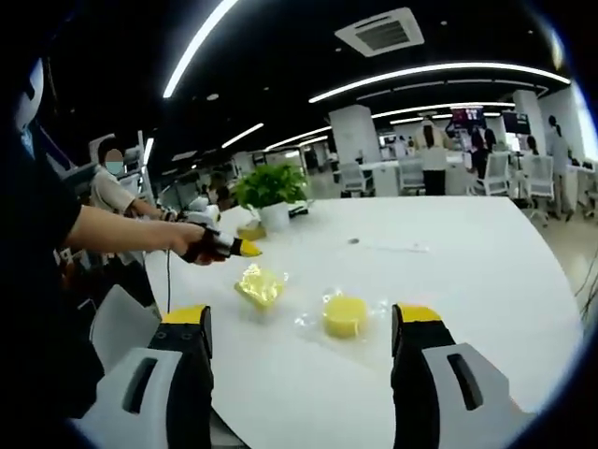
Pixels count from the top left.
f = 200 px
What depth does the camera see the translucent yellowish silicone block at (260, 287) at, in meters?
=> 0.380 m
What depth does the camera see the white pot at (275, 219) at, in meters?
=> 0.914 m
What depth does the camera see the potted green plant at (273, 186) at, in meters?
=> 0.867 m
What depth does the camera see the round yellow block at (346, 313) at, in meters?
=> 0.299 m
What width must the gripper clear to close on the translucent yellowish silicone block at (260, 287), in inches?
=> 3.3 in
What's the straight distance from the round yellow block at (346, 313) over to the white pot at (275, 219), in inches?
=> 26.2 in
